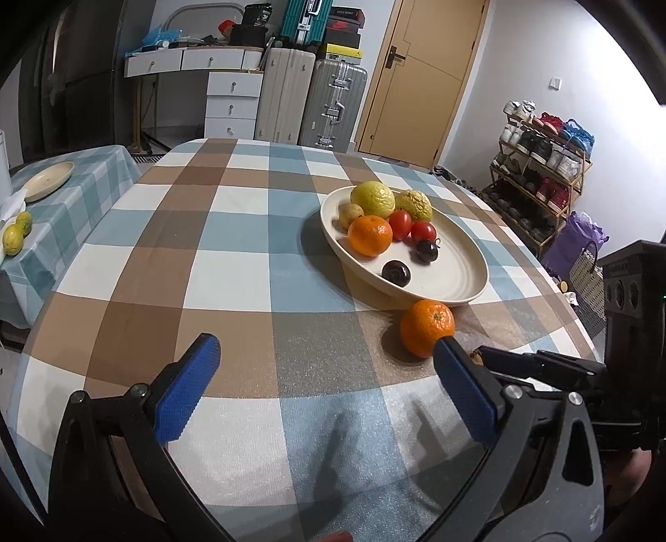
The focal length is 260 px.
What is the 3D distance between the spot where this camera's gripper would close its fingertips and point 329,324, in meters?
0.053

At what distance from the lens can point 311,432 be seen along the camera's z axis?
121mm

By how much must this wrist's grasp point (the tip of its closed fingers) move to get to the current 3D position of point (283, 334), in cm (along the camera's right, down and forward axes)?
(-2.9, 1.5, 3.7)

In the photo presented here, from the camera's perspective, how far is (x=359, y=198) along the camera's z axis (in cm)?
27.6

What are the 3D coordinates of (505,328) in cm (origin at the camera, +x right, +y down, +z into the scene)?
(19.1, 7.2, 21.8)

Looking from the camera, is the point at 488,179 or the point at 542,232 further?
the point at 488,179

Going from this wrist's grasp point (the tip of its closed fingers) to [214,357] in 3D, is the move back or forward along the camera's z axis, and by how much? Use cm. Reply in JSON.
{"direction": "back", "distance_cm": 3.0}

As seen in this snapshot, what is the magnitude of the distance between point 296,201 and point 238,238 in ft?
0.346

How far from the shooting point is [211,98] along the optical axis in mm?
1259

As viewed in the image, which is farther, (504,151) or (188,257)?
(504,151)

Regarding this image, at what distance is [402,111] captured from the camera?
2023mm

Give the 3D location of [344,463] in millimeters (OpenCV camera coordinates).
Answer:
(10, 112, 110)

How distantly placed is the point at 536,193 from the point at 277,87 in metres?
1.761

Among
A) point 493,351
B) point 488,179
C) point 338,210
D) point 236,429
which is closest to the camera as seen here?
point 236,429

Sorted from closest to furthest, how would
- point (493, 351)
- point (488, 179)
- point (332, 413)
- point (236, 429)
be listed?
point (236, 429) → point (332, 413) → point (493, 351) → point (488, 179)

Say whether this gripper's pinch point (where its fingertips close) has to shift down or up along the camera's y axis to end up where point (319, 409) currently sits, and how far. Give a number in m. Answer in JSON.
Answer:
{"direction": "down", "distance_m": 0.052}

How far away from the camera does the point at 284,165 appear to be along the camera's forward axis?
39.4 cm

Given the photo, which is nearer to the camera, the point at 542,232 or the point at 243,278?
the point at 243,278

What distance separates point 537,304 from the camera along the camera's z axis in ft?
0.884

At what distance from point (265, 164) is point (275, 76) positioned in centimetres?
133.3

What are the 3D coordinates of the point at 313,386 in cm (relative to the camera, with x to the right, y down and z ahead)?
(-0.8, 7.6, 14.4)

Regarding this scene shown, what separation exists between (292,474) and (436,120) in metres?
2.763

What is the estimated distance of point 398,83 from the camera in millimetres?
1819

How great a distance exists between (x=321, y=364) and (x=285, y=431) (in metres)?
0.052

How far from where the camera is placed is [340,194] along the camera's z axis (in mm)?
298

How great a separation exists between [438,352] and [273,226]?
20.4 centimetres

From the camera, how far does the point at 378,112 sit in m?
2.010
